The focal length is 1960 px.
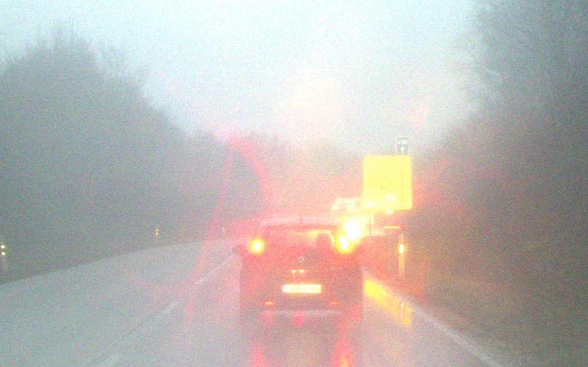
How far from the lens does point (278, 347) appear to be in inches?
990

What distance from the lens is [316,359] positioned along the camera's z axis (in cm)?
2520

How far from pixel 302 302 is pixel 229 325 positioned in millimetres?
995

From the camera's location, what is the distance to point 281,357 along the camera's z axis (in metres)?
25.2

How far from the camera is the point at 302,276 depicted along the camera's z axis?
25226 millimetres

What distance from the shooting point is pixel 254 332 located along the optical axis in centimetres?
2512

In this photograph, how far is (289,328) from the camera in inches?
993

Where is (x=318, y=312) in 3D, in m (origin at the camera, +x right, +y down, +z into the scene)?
(0.31, 1.66, 25.25)

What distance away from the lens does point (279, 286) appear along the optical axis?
2528cm

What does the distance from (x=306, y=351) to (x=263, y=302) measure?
2.75ft

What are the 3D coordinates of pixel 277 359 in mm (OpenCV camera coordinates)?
(-213, 2258, 25160)

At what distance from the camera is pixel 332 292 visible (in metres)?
25.2

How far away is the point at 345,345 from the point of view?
2529 centimetres

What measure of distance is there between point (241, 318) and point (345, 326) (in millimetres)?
1357

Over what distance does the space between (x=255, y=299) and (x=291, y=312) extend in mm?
507

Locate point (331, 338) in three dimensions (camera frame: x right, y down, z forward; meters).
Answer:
(0.48, 1.99, 25.21)
